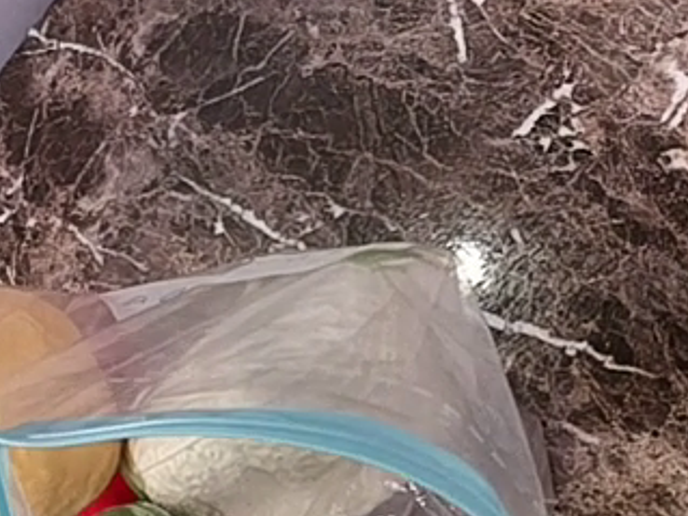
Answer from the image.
Question: How much extra depth does the surface at column 93, row 57 have over the surface at column 186, row 180?
a. 13.8 cm b. 8.3 cm c. 22.8 cm d. 37.8 cm
Answer: b.

Question: Is it the surface at column 11, row 333 or the surface at column 335, row 18 that's closer to the camera?
a. the surface at column 11, row 333 b. the surface at column 335, row 18
Answer: a.

Question: So how far is the surface at column 335, row 18 from the surface at column 11, row 333?
a. 16.2 cm b. 30.3 cm c. 56.8 cm
Answer: b.

Question: Length of the straight line joining the surface at column 609, row 180 and the surface at column 186, row 180?
a. 43.5 cm b. 12.9 cm c. 7.0 cm d. 23.7 cm
Answer: d.

Question: Compared with the surface at column 67, row 132, is the surface at column 262, row 117 closer to the camera?
a. No b. Yes
Answer: b.

Question: What is the distance between the camera and the surface at column 609, row 180?
a. 31.8 cm b. 20.5 cm c. 49.4 cm
Answer: a.

Question: The surface at column 262, row 117 and the surface at column 67, row 132: distance?
a. 149.4 cm b. 34.4 cm c. 71.7 cm d. 16.5 cm
Answer: d.

